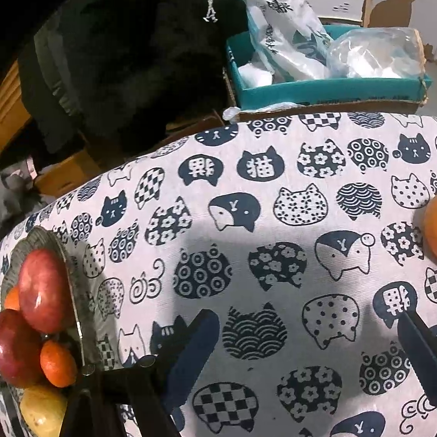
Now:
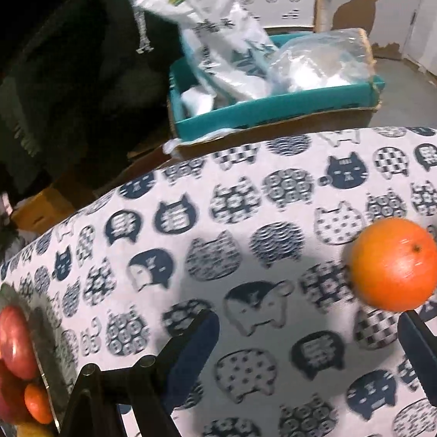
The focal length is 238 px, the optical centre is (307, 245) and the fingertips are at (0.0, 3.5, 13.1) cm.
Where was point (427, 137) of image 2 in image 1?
out of view
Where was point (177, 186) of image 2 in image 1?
[262, 139]
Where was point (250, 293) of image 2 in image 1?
[338, 241]
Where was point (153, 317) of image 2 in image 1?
[235, 257]
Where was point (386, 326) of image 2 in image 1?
out of view
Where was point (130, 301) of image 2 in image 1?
[209, 240]
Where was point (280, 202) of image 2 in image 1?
[362, 165]
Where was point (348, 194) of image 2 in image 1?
[416, 169]
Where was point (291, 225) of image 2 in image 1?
[371, 186]
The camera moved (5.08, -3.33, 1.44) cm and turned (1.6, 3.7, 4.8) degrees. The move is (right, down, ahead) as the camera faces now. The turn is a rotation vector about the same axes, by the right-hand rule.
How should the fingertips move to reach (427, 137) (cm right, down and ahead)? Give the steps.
In image 1: out of view, so can't triangulate
Estimated depth ~ 22.5 cm
Right of the camera ~ 13.7 cm
Down from the camera ~ -12.2 cm
From the fingertips = (right, down, depth) - fingertips = (13.7, -12.2, 22.5) - (0.0, 3.5, 13.1) = (13.7, -15.7, 9.4) cm
If I closed now, would that point be between the fingertips? no
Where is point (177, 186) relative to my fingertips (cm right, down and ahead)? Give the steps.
In image 1: (262, 139)
Lens distortion: too large to triangulate
Estimated depth ~ 17.3 cm
Right of the camera ~ -10.9 cm
Down from the camera ~ -4.9 cm
From the fingertips = (right, down, depth) - fingertips = (-10.9, -4.9, 17.3) - (0.0, 3.5, 13.1) = (-10.9, -8.4, 4.2) cm
If I closed now, would that point be between the fingertips? no
